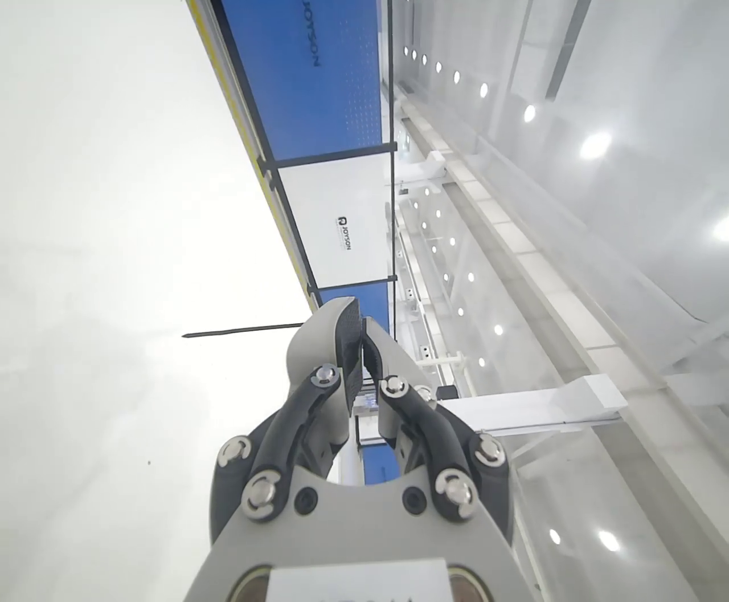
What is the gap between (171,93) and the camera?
0.715 ft

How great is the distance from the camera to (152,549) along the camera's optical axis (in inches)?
5.95

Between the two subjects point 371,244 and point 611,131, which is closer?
point 371,244

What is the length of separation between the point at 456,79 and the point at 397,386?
8157 millimetres

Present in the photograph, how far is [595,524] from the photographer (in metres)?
2.89

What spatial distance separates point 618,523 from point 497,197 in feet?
16.58

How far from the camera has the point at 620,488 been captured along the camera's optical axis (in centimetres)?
273.5

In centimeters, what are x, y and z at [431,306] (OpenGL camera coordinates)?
(160.7, 27.8, -577.5)

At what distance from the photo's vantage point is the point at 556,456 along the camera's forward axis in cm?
363.3

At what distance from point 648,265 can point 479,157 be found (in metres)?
4.01

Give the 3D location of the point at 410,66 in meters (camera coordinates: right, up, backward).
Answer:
(1.347, 6.810, -6.851)

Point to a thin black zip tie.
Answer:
[242, 330]

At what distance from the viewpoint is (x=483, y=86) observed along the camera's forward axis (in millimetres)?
5038

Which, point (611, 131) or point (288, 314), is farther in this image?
point (611, 131)

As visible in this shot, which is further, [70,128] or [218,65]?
[218,65]

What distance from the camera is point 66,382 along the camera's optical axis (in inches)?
4.74

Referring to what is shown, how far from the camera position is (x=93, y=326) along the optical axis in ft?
0.45

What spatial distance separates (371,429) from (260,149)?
13.006 feet
